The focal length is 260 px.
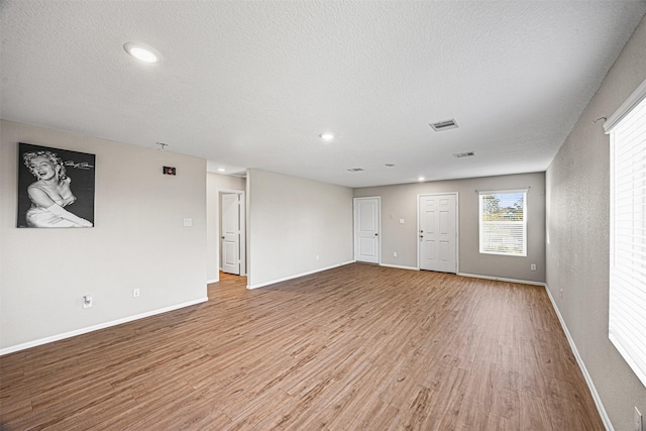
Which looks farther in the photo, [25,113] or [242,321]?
[242,321]

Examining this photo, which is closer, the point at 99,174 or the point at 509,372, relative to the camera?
the point at 509,372

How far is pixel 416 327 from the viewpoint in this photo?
3385mm

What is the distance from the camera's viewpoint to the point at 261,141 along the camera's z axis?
3.43m

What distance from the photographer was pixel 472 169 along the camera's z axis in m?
5.21

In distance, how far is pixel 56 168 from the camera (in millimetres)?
2984

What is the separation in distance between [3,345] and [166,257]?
5.61 ft

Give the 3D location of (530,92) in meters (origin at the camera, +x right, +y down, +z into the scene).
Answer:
(1.66, -0.99, 2.08)

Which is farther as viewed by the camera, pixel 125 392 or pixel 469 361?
pixel 469 361

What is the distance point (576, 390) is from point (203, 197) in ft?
16.5

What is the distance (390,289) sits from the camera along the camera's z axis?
5.23 m

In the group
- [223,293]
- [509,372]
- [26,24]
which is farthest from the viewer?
[223,293]

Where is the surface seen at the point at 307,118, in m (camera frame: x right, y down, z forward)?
(-0.16, -0.98, 2.62)

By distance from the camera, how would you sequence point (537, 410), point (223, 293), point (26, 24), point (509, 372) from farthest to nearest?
point (223, 293), point (509, 372), point (537, 410), point (26, 24)

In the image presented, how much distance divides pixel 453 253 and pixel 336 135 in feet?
16.6

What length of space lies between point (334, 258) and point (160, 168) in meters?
5.02

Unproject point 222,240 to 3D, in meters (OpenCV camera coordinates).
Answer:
(-2.61, 0.65, 6.73)

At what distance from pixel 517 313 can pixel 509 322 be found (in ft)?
1.59

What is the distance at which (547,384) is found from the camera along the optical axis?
87.3 inches

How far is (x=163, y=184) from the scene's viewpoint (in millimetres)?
3926

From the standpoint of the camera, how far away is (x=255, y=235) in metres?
5.28

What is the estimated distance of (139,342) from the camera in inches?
117

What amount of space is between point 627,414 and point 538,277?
4987mm
